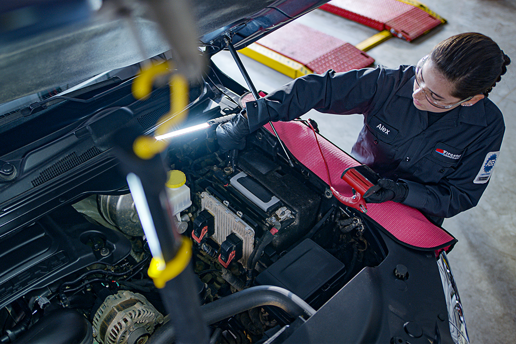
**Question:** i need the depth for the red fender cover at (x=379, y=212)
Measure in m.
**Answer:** 1.60

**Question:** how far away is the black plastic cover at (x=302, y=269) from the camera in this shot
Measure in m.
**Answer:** 1.49

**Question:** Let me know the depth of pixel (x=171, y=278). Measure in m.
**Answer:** 0.81

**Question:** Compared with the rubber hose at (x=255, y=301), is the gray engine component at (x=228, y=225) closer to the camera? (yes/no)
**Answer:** no

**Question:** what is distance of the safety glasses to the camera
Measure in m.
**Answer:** 1.61

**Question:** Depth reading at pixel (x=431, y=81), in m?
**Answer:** 1.57

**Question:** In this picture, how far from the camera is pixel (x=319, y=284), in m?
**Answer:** 1.46

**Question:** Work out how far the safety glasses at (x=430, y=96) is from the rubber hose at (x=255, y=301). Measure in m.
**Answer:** 0.82

